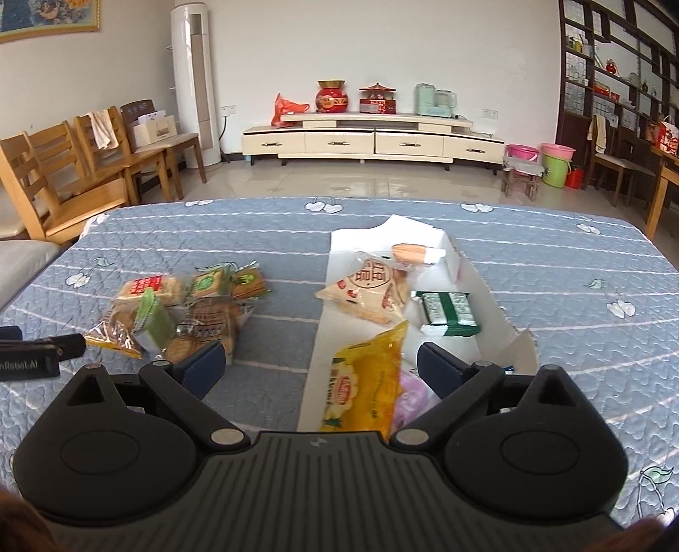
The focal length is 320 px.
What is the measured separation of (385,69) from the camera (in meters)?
2.31

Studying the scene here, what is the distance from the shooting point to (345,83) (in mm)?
2434

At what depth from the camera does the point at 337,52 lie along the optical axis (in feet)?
7.50

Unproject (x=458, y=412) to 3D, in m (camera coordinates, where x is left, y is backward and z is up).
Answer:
(-0.030, -0.066, -0.032)

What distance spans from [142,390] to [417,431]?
72mm

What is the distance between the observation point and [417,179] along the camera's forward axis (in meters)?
2.30

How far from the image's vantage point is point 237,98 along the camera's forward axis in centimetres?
261.7

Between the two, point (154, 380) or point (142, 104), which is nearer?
point (154, 380)

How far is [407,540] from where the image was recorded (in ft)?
0.11

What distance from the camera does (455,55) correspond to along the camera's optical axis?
2118mm

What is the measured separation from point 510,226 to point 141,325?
551 millimetres

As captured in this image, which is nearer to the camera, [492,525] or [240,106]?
[492,525]

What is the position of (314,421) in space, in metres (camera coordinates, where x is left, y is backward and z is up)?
(0.011, -0.227, -0.111)

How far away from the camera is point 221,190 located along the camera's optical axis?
2294 millimetres

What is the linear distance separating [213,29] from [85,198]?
92.13 inches

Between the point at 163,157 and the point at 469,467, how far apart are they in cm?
238.7

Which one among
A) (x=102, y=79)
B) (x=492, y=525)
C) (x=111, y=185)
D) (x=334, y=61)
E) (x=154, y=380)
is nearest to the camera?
(x=492, y=525)
